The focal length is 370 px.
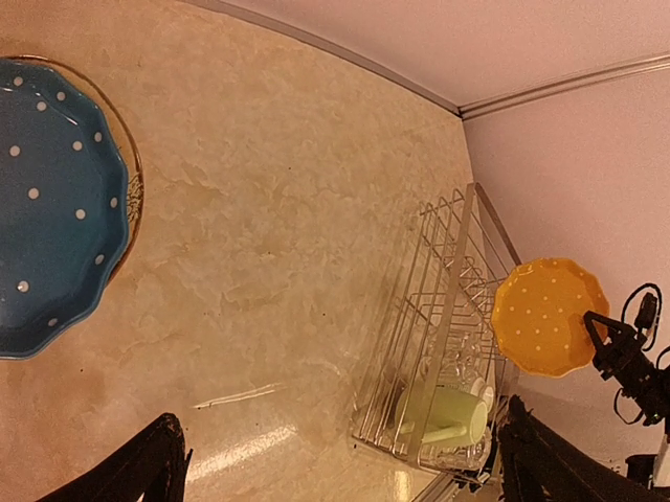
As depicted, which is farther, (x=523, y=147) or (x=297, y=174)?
(x=523, y=147)

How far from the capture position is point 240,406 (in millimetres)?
320

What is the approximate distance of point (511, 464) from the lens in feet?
0.272

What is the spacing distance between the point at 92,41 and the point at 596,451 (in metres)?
1.146

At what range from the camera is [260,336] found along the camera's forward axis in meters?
0.348

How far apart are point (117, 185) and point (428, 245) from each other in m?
0.485

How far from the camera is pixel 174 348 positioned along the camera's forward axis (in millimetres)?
283

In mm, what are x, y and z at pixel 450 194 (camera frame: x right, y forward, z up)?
(222, 690, 112)

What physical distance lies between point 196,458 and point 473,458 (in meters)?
0.358

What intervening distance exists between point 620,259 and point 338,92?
671 mm

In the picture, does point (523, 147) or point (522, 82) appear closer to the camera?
point (522, 82)

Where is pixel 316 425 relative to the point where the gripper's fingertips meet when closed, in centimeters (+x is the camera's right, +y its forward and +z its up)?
(-2.3, 28.9, -14.3)

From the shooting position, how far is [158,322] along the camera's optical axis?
0.277 m

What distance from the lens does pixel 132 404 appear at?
0.813ft

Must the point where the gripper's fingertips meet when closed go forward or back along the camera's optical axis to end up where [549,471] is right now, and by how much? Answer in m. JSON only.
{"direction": "back", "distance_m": 0.030}

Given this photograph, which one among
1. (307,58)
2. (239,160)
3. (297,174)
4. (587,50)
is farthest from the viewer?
(587,50)

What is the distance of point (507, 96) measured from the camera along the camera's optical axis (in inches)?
30.18

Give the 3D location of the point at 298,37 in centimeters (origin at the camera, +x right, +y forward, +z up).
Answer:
(-5.0, 44.0, 28.9)

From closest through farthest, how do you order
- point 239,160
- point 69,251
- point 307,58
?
1. point 69,251
2. point 239,160
3. point 307,58

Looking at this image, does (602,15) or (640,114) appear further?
(640,114)

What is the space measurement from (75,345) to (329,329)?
0.881 ft

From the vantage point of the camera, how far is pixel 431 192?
2.076 ft

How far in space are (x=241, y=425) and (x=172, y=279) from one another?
151 mm

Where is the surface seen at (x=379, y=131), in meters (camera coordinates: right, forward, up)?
(0.066, 0.538, 0.182)

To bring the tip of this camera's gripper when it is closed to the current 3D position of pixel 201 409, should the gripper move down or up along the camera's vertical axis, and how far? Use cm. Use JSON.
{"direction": "down", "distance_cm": 8.8}

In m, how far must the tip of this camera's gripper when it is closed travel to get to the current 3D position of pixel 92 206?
0.224

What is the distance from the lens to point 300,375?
0.377 meters
